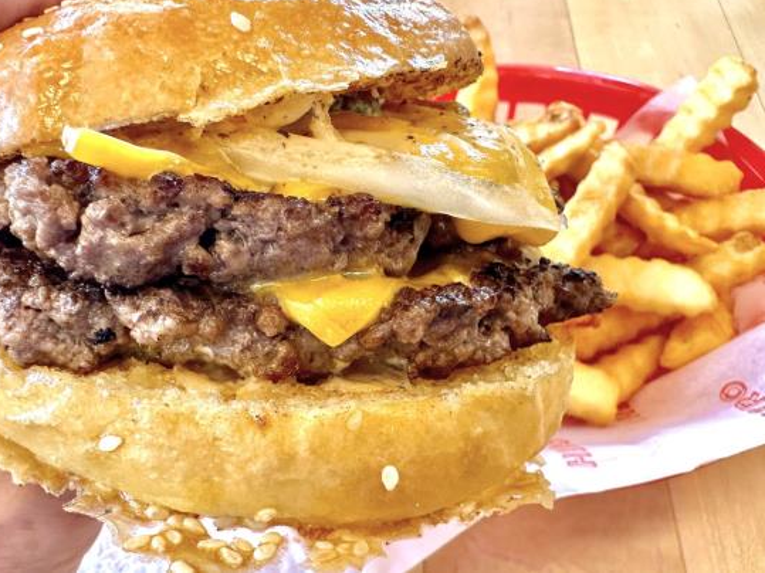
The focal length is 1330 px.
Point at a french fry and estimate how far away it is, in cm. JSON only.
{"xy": [655, 285], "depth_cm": 32.2}
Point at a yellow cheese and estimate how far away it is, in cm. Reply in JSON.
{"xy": [352, 126], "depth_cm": 24.9}
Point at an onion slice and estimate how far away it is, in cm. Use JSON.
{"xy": [385, 177], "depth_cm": 23.3}
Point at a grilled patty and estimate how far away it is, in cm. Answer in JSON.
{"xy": [264, 329], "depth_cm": 22.7}
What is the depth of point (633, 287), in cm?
32.4
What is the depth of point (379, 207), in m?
0.23
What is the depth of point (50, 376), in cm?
22.8
